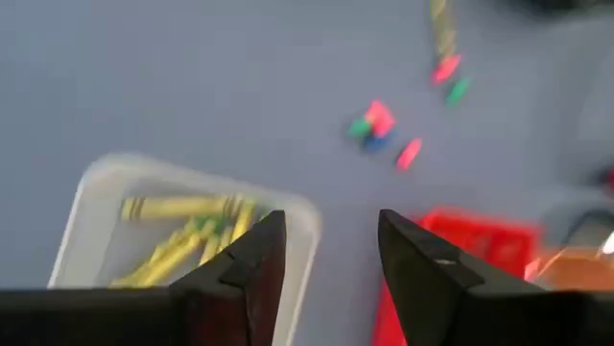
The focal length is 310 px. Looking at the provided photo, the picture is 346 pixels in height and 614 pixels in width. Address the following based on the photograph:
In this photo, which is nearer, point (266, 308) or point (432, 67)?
point (266, 308)

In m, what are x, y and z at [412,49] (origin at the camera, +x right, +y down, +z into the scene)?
(0.094, -0.110, 0.276)

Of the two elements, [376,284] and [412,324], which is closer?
[412,324]

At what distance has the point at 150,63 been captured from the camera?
0.704ft

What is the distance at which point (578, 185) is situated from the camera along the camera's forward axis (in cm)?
34.4

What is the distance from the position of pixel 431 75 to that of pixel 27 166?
314 millimetres

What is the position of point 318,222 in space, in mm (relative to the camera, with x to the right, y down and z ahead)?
(10, 39, 253)

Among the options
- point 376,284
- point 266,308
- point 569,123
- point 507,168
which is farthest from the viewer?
point 569,123

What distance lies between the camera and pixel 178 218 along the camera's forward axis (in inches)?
8.66

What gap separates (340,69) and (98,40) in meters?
0.17

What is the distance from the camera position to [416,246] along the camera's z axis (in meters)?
0.08

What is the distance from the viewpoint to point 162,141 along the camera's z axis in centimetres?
21.8

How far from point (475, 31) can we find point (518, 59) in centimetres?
6.0

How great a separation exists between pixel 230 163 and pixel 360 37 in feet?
0.49

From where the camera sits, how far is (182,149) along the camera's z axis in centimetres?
22.2

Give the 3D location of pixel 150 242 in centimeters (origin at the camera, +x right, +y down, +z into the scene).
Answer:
(-10.8, 4.7, 21.5)

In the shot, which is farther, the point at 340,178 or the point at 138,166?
the point at 340,178

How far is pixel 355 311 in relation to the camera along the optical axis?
0.26 m

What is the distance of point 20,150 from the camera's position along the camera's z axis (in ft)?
0.64

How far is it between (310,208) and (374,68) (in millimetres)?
130

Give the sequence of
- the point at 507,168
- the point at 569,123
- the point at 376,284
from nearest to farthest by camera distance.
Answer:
1. the point at 376,284
2. the point at 507,168
3. the point at 569,123

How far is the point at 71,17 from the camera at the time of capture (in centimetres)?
20.1
